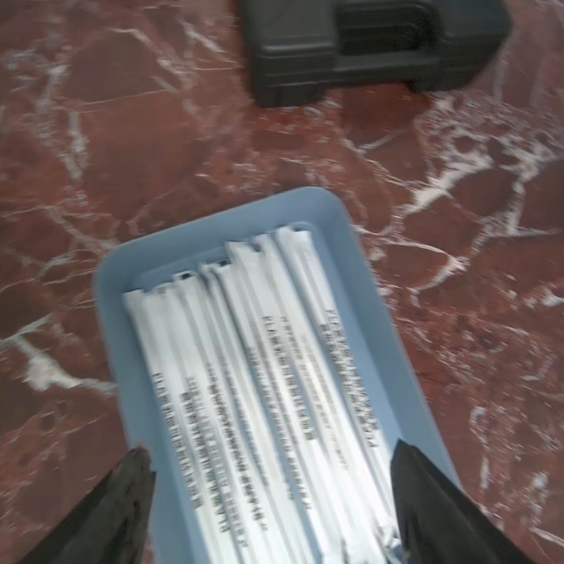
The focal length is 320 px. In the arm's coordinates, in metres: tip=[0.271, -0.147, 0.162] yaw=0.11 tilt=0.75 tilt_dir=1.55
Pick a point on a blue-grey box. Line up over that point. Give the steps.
Blue-grey box: pixel (231, 229)
Spot straight below the gripper: (248, 409)
Error right in the image ≈ -0.016 m
Error up in the image ≈ 0.127 m
Image right, in the arm's axes = (cos(yaw), sin(yaw)) = (cos(0.11), sin(0.11)) = (0.994, 0.110)
Image up, in the arm's axes = (-sin(yaw), cos(yaw)) = (-0.110, 0.994)
Move = error right · image right + error up · image up = -0.016 · (0.994, 0.110) + 0.127 · (-0.110, 0.994) = (-0.030, 0.124) m
New position = tip + move = (0.271, -0.147) + (-0.030, 0.124) = (0.241, -0.023) m
Distance to move = √((-0.030)² + 0.124²) = 0.128 m
Lined up already (within 0.02 m)? 0.128 ≥ 0.02, so no
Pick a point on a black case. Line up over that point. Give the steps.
Black case: pixel (372, 43)
Spot straight below the gripper: (248, 409)
Error right in the image ≈ 0.107 m
Error up in the image ≈ 0.294 m
Image right, in the arm's axes = (cos(yaw), sin(yaw)) = (cos(0.11), sin(0.11)) = (0.994, 0.110)
Image up, in the arm's axes = (-sin(yaw), cos(yaw)) = (-0.110, 0.994)
Move = error right · image right + error up · image up = 0.107 · (0.994, 0.110) + 0.294 · (-0.110, 0.994) = (0.074, 0.304) m
New position = tip + move = (0.271, -0.147) + (0.074, 0.304) = (0.345, 0.157) m
Distance to move = √(0.074² + 0.304²) = 0.313 m
Lined up already (within 0.02 m)? 0.313 ≥ 0.02, so no
